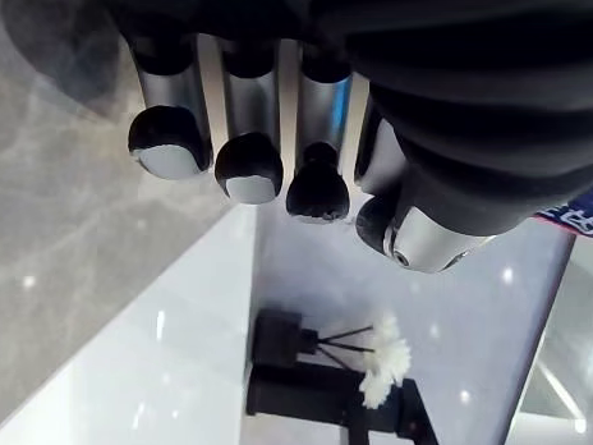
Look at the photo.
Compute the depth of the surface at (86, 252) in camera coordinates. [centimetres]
14.5 centimetres

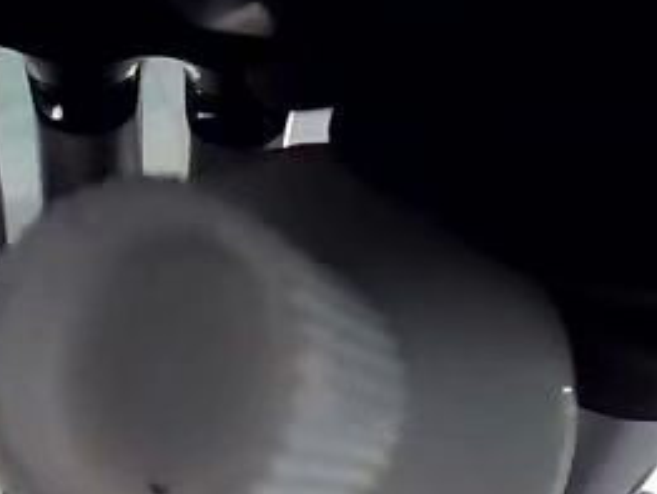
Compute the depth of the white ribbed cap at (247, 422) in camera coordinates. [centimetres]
6.2 centimetres

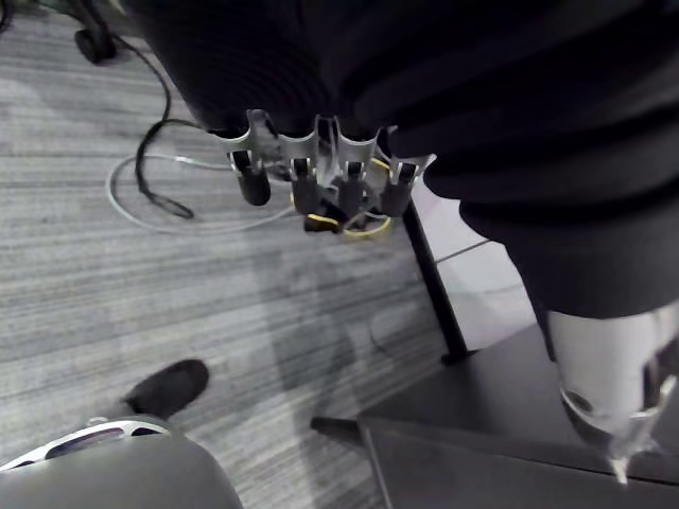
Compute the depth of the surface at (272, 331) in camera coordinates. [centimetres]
67.5 centimetres

